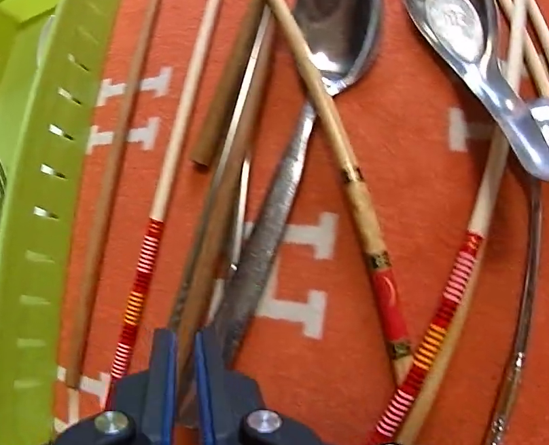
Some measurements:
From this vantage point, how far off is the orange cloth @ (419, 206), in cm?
14.6 cm
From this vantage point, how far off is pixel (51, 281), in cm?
17.7 cm
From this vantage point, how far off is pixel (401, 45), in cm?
15.8 cm
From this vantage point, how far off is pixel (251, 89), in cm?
16.6 cm
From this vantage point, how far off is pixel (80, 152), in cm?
19.7 cm
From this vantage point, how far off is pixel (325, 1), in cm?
15.3 cm
